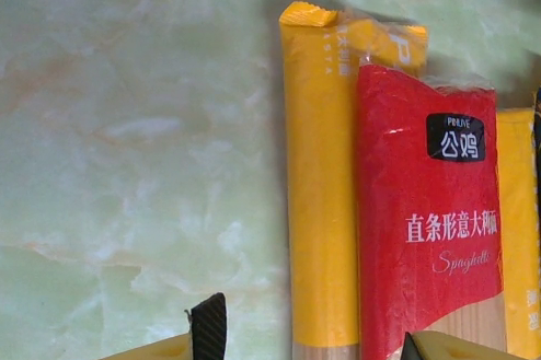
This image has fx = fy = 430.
If the camera pans left, does the yellow pack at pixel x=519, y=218 leave the frame later or earlier than whatever is at the centre right now?
Answer:
Earlier
If the wrist turned the camera away from the red spaghetti bag at pixel x=426, y=138, would it be turning right or left?
Answer:
Left
